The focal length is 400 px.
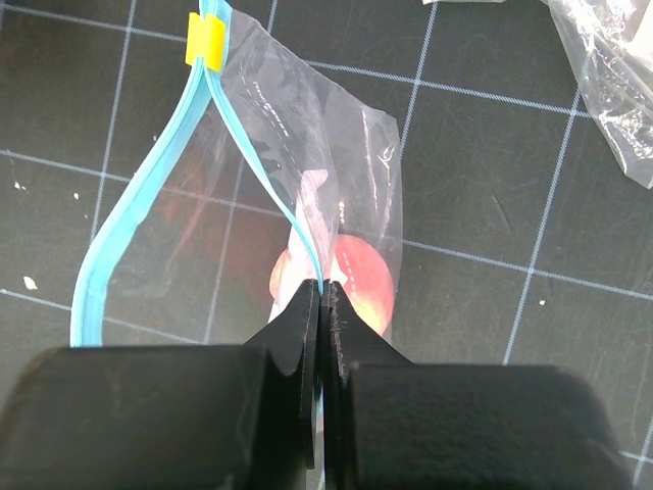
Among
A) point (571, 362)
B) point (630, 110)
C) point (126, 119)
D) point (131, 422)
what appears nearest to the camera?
point (131, 422)

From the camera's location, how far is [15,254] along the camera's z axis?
31.1 cm

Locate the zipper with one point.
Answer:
(134, 226)

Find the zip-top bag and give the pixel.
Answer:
[307,134]

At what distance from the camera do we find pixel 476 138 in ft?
0.880

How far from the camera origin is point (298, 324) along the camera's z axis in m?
0.098

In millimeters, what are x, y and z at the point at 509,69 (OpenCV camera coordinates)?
(121, -116, 263)

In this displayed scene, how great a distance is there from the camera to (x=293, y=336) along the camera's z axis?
0.296 feet

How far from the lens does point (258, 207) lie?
28.8cm

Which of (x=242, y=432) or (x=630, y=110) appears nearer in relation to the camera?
(x=242, y=432)

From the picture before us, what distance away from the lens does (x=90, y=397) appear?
0.032m

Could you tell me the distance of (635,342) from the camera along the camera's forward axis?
26.6 centimetres

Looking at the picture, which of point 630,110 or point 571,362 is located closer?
point 630,110

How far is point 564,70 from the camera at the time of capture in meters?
0.259

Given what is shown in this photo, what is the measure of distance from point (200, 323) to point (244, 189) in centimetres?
10.5

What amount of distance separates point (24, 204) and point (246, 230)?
0.179m

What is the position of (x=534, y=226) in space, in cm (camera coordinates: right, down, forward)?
(13.9, -1.2, 26.8)

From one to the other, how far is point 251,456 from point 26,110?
1.212ft
